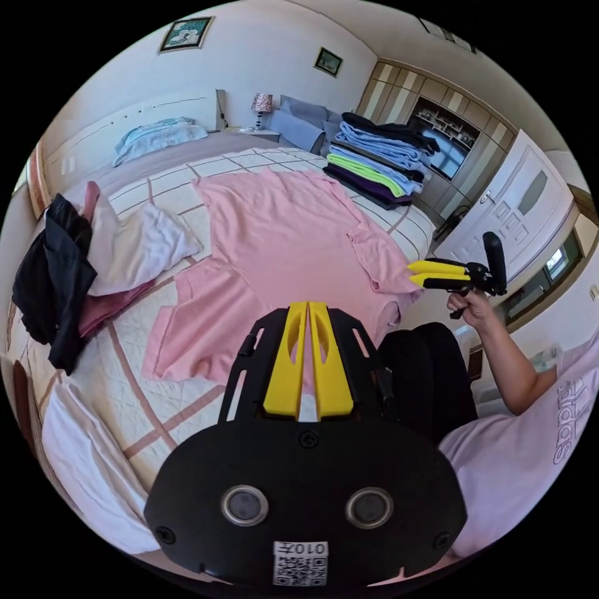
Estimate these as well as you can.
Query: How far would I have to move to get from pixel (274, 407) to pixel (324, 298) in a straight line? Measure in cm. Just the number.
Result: 21.7
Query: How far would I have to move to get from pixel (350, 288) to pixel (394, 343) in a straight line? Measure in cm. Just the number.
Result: 16.6
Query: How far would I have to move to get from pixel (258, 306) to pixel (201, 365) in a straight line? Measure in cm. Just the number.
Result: 10.4
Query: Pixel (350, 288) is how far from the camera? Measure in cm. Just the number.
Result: 29.2
